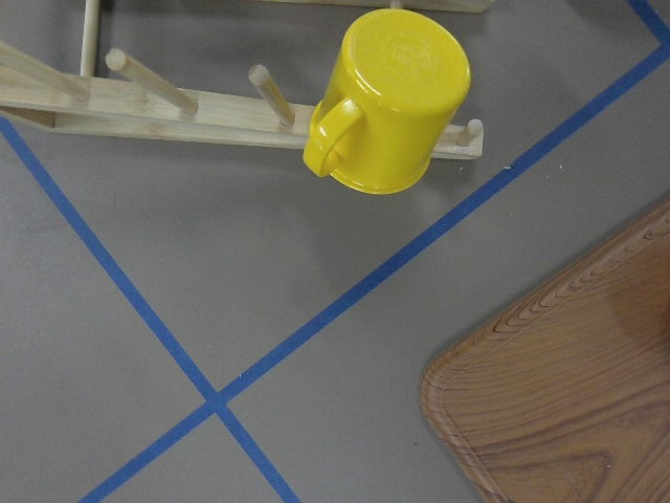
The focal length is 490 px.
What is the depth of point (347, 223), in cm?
34.1
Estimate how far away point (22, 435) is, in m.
0.360
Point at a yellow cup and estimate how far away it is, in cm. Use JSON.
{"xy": [399, 84], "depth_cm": 22.6}
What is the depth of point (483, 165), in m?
0.334
